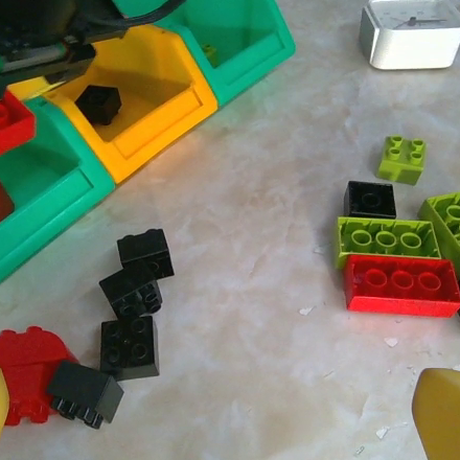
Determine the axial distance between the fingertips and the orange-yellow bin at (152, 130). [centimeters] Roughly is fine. 27 centimeters
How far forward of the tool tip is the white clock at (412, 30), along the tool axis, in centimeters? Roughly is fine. 38 centimeters
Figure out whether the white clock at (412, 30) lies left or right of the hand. Right
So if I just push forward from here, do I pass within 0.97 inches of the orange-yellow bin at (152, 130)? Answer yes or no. No
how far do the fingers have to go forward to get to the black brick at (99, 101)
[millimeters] 329 millimeters
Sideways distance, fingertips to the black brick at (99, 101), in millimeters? Left by 102 millimeters
